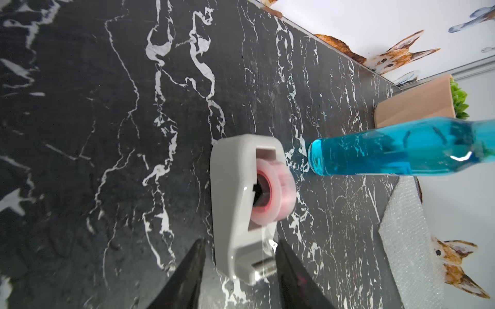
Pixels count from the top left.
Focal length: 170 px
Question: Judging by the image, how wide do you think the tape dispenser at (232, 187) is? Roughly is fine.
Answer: My estimate is 3 inches.

